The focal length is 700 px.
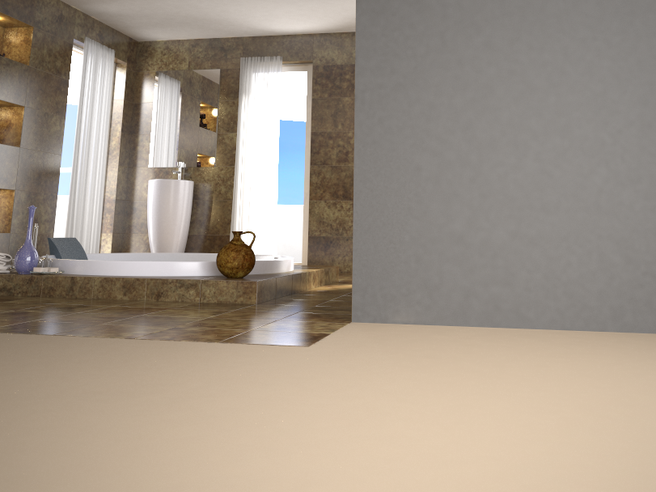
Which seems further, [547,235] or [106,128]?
[106,128]

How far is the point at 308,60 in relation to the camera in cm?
728

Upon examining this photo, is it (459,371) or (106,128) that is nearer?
(459,371)

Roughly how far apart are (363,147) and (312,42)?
4.36m

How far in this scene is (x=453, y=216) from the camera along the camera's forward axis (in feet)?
10.4

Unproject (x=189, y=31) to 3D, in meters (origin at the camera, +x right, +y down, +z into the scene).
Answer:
(-1.51, -2.27, 7.32)

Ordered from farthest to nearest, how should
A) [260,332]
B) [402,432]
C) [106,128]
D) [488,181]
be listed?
[106,128], [488,181], [260,332], [402,432]

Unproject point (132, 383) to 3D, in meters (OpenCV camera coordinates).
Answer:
(-0.51, 0.34, 1.99)

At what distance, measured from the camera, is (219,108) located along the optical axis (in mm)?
7531

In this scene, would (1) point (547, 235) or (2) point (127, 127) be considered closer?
(1) point (547, 235)

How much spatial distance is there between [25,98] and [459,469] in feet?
18.9

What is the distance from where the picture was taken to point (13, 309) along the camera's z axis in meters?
3.70

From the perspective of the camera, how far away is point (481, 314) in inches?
124

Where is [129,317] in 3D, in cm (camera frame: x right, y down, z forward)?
(-91, 31, 340)

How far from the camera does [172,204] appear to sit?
7.22 meters

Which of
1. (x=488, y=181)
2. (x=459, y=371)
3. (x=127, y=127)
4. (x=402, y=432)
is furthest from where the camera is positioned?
(x=127, y=127)

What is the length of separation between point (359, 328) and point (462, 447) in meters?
1.69

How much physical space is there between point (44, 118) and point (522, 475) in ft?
19.7

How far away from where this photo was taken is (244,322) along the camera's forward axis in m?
3.25

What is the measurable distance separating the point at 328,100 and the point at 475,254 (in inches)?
173

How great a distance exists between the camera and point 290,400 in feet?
5.92

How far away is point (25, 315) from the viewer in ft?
11.3

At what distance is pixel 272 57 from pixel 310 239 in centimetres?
197
